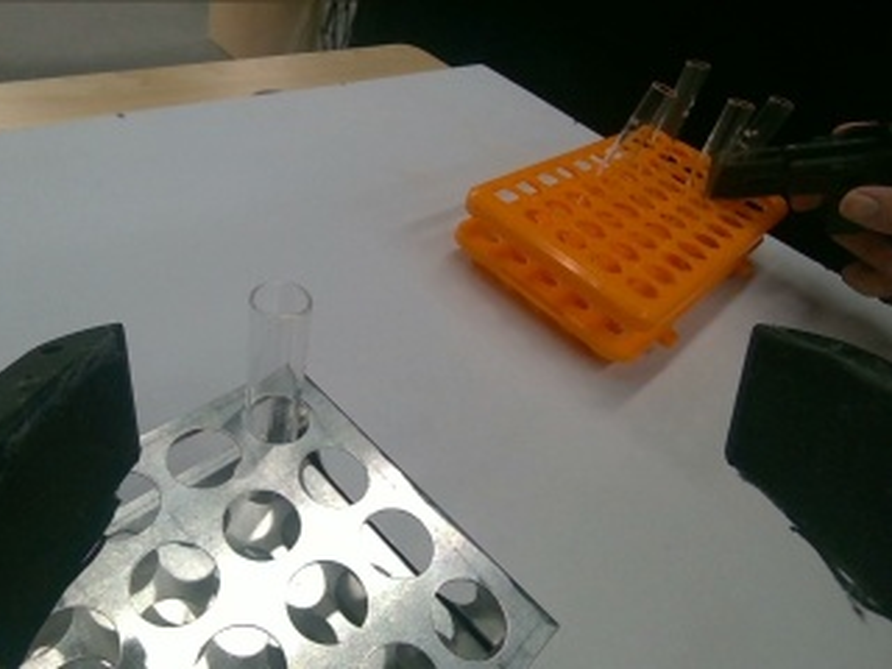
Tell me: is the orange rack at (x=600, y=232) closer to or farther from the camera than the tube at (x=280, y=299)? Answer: farther
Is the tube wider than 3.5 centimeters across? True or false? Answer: false
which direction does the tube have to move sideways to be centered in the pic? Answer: right
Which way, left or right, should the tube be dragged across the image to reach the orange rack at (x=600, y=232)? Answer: right
